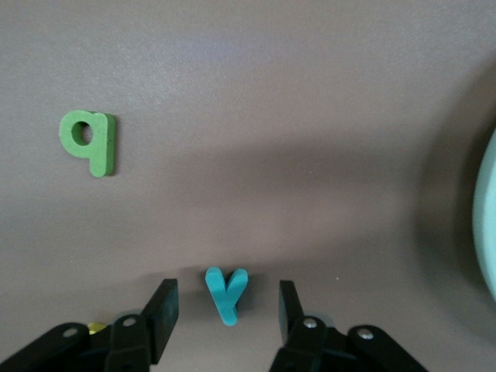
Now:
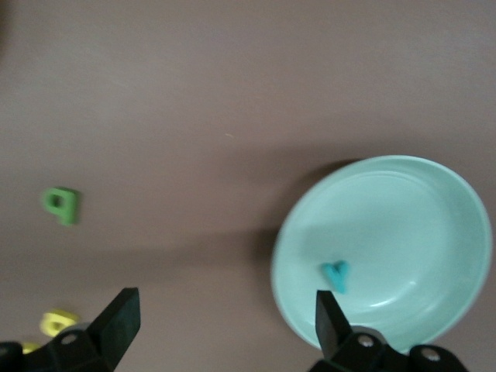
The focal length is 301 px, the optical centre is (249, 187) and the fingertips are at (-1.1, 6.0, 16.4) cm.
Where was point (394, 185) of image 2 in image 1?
out of view
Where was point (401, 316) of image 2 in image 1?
out of view
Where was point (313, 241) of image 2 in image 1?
out of view
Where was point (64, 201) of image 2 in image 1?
[95, 131]
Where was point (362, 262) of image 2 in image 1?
out of view
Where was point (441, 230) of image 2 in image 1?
out of view
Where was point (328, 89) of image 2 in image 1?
out of view
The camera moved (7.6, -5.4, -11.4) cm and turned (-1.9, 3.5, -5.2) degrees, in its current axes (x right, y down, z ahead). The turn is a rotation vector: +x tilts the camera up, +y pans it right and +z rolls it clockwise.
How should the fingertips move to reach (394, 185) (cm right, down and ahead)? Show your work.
Same point in image 1: out of view, so can't triangulate
Estimated depth: about 26.7 cm
Right of the camera: about 13.0 cm
Down from the camera: about -0.1 cm
Offset = (right, down, depth) - fingertips = (13.0, -0.1, 26.7) - (-1.1, 6.0, 16.4) = (14.1, -6.1, 10.3) cm
Between the fingers? no
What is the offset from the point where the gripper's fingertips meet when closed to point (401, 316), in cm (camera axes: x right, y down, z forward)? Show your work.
Same point in image 1: out of view, so can't triangulate
Estimated depth: about 30.0 cm
Right of the camera: about 15.2 cm
Down from the camera: about 13.1 cm
Offset = (right, down, depth) - fingertips = (15.2, 13.1, 30.0) - (-1.1, 6.0, 16.4) = (16.3, 7.1, 13.6) cm
Between the fingers? no
